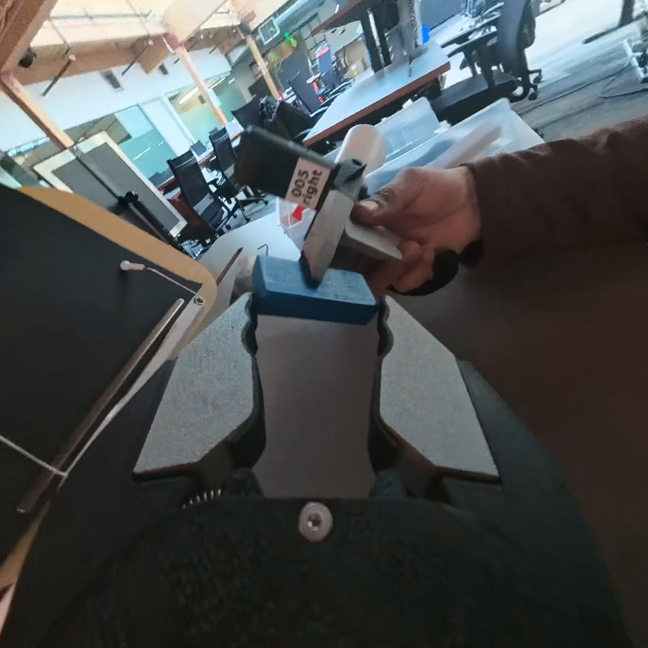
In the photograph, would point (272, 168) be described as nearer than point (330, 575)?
No

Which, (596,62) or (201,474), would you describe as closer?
(201,474)

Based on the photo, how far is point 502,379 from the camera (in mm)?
211

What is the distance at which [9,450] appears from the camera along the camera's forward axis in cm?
20.0

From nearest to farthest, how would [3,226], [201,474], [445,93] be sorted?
[201,474], [3,226], [445,93]

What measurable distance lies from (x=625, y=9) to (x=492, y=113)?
3.992 m

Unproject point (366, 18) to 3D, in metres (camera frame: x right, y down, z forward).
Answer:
(0.299, -2.176, 2.025)

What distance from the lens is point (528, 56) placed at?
3.112 metres

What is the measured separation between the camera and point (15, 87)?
398.4cm

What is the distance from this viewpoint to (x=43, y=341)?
0.244 meters

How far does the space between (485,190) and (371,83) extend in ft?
7.282

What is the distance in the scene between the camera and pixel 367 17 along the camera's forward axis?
6.636 feet

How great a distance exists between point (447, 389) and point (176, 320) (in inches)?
11.70

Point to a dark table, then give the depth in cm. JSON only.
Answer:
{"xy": [531, 368], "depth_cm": 20.7}

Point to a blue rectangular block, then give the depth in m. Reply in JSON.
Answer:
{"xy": [343, 300], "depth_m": 0.130}

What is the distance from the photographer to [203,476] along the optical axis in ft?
0.204

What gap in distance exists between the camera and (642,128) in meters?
0.203

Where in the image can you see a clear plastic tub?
(464, 136)

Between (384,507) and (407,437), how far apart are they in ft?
0.065

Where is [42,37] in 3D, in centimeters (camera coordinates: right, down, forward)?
(-414.5, -421.1, 409.4)
